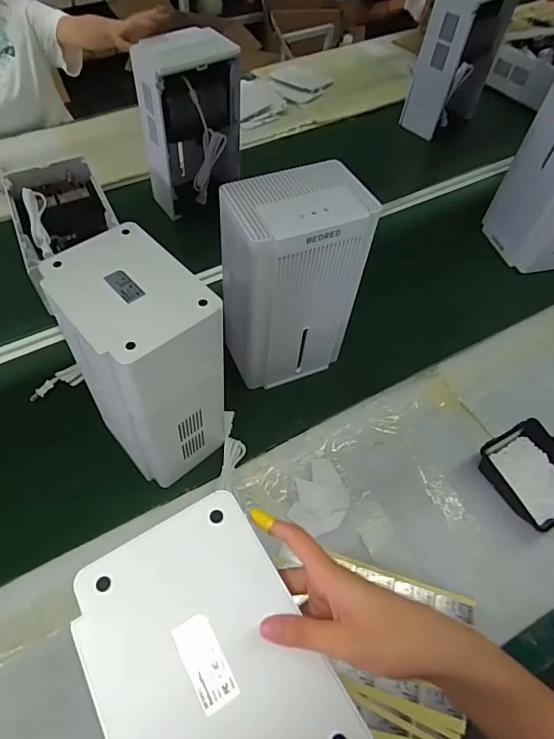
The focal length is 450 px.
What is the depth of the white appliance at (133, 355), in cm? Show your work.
Edges: (97, 234), (204, 458)
True span ≈ 35.1 cm
Span in pixels = √((204 - 97)² + (458 - 234)²) = 248 px
Distance = focal length × true span / span in pixels = 450 × 35.1 / 248 = 63.7 cm
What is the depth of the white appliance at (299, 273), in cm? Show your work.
Edges: (302, 165), (302, 378)
True span ≈ 34.9 cm
Span in pixels = 378 - 165 = 213 px
Distance = focal length × true span / span in pixels = 450 × 34.9 / 213 = 73.7 cm
